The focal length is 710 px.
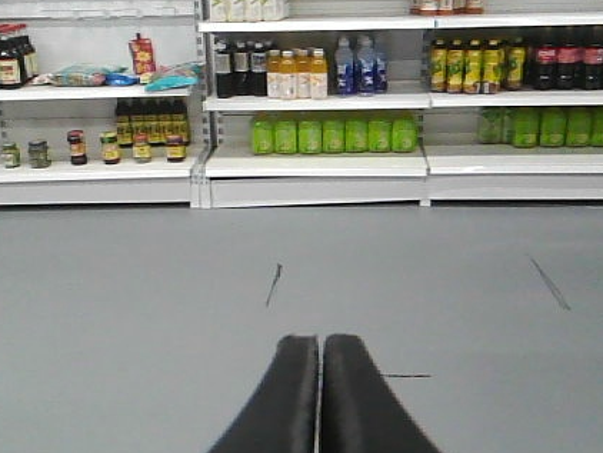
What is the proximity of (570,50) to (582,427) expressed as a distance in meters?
1.600

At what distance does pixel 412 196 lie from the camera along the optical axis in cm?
281.8

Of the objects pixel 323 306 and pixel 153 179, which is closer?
pixel 323 306

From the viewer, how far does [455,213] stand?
9.009ft

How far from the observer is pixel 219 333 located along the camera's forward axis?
1.939 meters

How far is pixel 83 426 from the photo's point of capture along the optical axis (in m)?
1.595

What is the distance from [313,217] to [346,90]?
530mm

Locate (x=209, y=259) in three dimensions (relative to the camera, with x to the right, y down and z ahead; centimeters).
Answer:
(-31.2, 11.1, 238.9)

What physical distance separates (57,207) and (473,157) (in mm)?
1689

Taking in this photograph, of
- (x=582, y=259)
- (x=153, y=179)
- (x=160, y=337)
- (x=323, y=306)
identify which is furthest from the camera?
(x=153, y=179)

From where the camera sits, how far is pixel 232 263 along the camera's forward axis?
2348mm

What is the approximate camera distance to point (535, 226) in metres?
2.627

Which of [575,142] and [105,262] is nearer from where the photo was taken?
[105,262]

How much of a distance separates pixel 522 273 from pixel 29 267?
161.8cm

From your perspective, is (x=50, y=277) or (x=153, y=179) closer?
(x=50, y=277)

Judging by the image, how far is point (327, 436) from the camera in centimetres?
10.0

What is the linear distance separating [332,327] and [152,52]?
62.43 inches

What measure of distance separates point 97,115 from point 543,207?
6.310 feet

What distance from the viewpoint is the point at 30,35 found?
3022 millimetres

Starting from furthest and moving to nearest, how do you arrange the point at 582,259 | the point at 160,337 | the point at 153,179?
the point at 153,179 > the point at 582,259 > the point at 160,337

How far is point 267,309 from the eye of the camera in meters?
2.057

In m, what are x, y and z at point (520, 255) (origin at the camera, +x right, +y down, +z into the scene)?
(0.748, 0.098, 2.413)

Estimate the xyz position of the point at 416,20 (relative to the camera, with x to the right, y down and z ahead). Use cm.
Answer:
(42.2, -76.1, 259.3)
